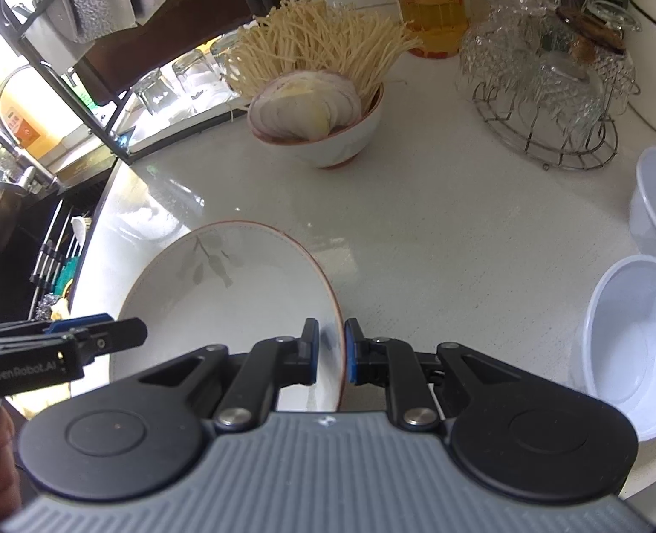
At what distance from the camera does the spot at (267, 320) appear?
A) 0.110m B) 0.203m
B
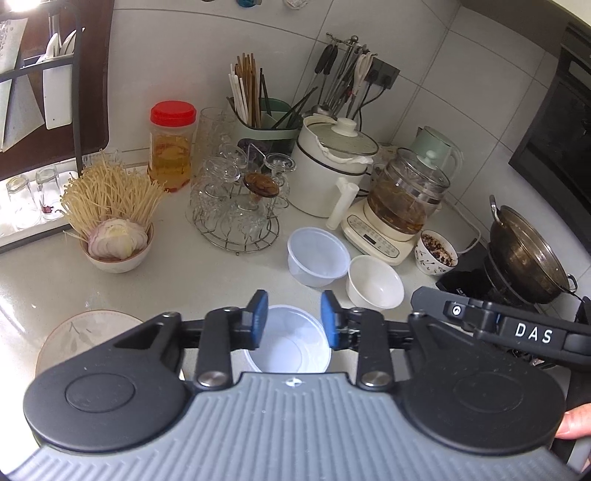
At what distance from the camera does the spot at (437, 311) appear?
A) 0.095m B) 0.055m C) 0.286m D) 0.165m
D
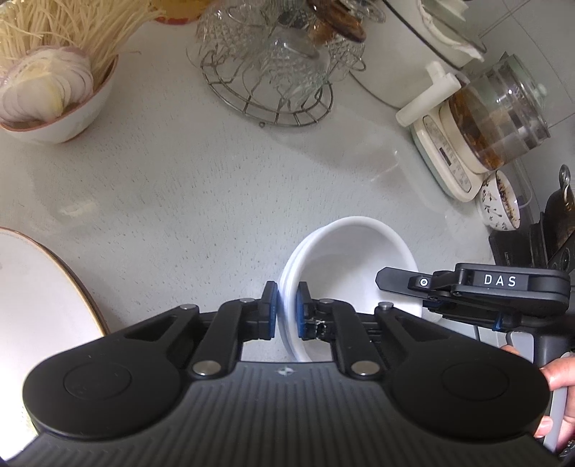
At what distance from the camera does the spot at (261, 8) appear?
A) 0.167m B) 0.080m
A
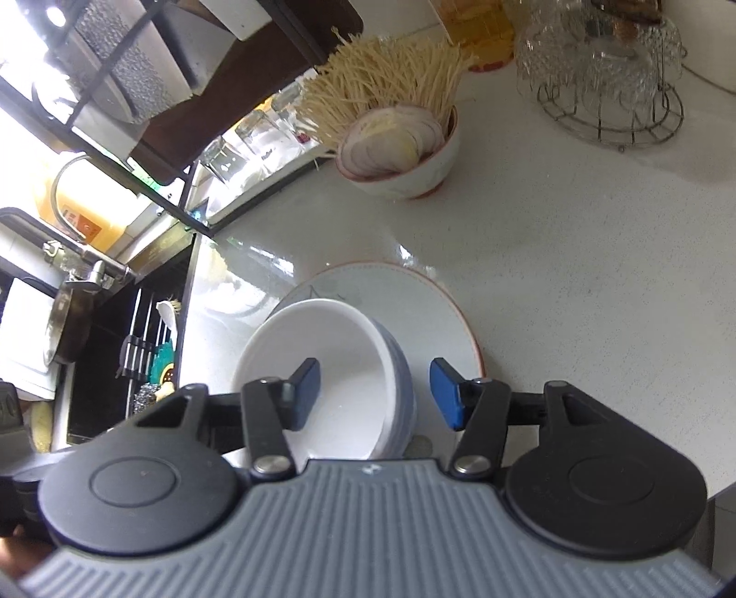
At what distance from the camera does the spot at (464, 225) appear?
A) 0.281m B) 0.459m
A
